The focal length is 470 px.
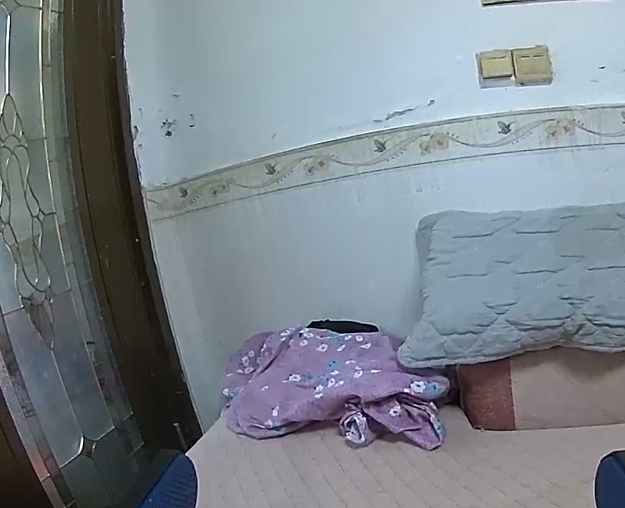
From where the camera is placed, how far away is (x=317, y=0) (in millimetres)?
1122

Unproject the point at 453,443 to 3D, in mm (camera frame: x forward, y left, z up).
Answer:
(746, -240, -329)

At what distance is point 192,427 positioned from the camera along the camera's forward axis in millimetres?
1346

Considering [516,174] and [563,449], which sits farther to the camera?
[516,174]

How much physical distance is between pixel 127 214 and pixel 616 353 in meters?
1.236

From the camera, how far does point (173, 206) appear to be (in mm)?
1384

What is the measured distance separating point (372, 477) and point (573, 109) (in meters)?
0.894

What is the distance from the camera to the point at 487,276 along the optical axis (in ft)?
2.692

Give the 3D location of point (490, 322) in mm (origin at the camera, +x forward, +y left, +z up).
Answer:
(751, -299, -114)

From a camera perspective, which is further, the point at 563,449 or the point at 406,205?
the point at 406,205

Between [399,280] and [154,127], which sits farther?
[154,127]

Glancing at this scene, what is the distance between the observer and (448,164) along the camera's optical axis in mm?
1066

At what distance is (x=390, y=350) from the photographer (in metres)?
0.927

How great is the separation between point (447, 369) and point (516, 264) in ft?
0.810

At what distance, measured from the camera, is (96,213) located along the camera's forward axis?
3.806 feet

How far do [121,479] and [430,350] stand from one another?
2.845 ft

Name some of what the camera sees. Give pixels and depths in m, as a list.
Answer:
- grey quilted pillow [564, 282]: 0.737 m
- crumpled purple flowered garment [330, 386]: 0.852 m

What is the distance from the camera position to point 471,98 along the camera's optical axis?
1.020 m
